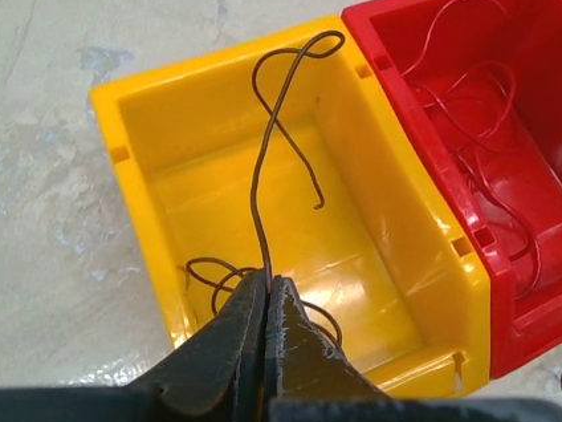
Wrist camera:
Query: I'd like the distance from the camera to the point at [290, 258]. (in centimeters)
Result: ~27.5 cm
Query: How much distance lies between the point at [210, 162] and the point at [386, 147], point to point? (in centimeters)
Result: ~11.0 cm
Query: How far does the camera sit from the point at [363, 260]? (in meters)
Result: ~0.277 m
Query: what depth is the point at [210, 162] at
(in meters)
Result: ~0.291 m
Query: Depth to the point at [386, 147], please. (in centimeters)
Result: ~22.2 cm
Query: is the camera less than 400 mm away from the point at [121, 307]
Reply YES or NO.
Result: YES
